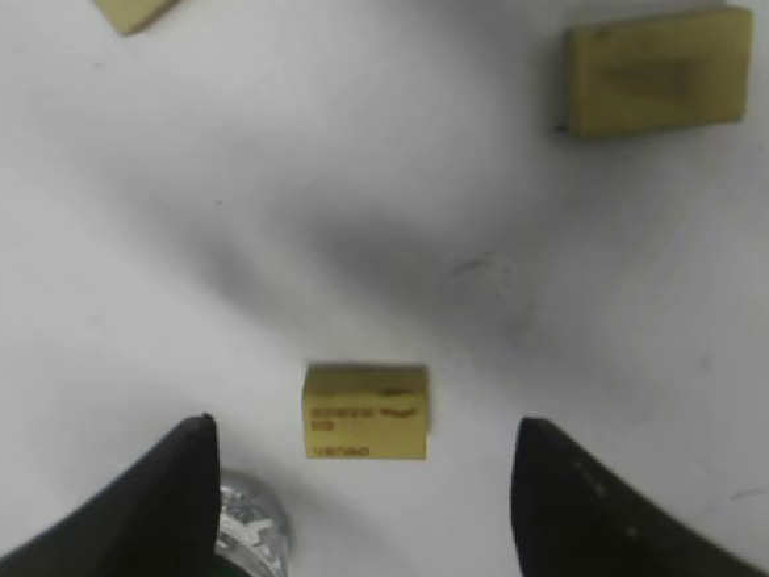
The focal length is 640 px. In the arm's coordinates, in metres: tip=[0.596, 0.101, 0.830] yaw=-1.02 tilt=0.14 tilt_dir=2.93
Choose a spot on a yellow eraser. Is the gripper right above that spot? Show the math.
Yellow eraser: pixel (673, 71)
Spot straight below the gripper: (380, 334)
Error right in the image ≈ 0.054 m
Error up in the image ≈ 0.068 m
Image right, in the arm's axes = (cos(yaw), sin(yaw)) = (cos(-1.02), sin(-1.02)) = (0.523, -0.852)
Image up, in the arm's axes = (-sin(yaw), cos(yaw)) = (0.852, 0.523)
Move = error right × image right + error up × image up = 0.054 × (0.523, -0.852) + 0.068 × (0.852, 0.523) = (0.086, -0.010) m
New position = tip + move = (0.596, 0.101) + (0.086, -0.010) = (0.682, 0.091) m
Distance to move = √(0.086² + (-0.010)²) = 0.087 m
Lined up (within 0.02 m)? 0.087 ≥ 0.02, so no
